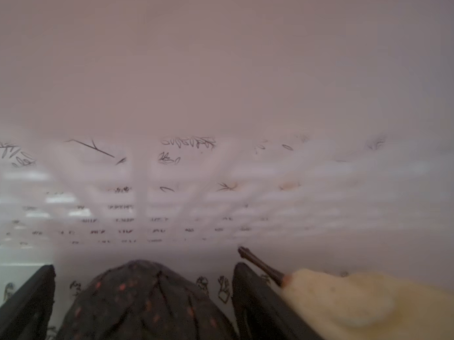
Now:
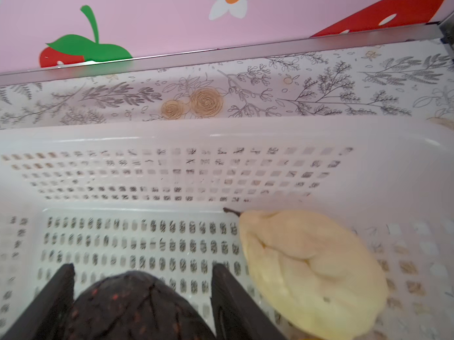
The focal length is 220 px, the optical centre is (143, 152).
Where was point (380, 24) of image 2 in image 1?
out of view
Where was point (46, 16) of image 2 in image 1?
out of view
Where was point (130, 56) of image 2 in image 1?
out of view
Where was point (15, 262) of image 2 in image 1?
out of view
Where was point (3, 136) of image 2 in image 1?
out of view
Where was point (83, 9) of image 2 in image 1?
out of view
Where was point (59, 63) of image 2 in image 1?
out of view
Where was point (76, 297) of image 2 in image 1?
on the gripper
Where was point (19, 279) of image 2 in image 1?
out of view
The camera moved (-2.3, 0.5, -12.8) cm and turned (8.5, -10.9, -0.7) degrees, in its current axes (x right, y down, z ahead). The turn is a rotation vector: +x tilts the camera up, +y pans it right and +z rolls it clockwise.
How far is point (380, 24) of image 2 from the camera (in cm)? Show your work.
In image 1: out of view, so can't triangulate
Depth ≈ 27.9 cm
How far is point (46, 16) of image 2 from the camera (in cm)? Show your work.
In image 1: out of view, so can't triangulate
Depth ≈ 28.0 cm
